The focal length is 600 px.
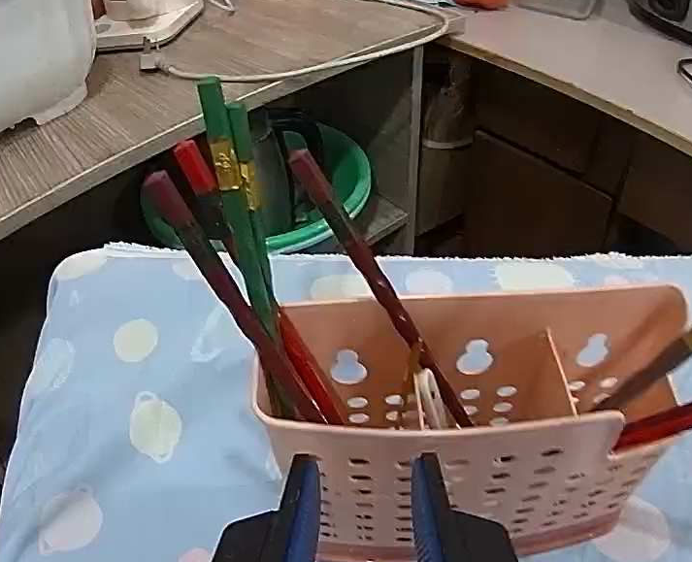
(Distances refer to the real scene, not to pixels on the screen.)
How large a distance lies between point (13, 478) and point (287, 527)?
0.339m

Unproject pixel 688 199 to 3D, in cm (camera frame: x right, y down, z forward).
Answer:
(43.2, -10.9, 66.5)

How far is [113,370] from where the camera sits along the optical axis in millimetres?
386

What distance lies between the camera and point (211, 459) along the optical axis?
0.348 m

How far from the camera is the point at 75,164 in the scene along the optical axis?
501mm

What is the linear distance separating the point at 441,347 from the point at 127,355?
0.767ft

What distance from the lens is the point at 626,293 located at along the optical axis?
0.246m

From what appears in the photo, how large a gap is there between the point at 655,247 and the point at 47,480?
2.702 feet

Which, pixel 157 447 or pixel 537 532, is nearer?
pixel 537 532

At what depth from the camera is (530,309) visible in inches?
9.88

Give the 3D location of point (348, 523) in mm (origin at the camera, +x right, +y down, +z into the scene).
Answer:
(1, 116, 271)

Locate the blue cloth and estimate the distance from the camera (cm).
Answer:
[129, 412], 36.2 cm

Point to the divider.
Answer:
(428, 404)

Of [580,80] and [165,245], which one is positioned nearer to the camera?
[580,80]

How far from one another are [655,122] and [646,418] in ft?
1.528

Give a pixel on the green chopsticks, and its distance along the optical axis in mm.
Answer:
[228,170], 198 mm

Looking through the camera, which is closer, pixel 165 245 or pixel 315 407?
pixel 315 407

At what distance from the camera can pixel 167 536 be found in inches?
12.30

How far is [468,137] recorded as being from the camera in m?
0.993

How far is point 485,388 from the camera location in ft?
0.949

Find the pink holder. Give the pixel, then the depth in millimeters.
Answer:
(459,450), 209 millimeters
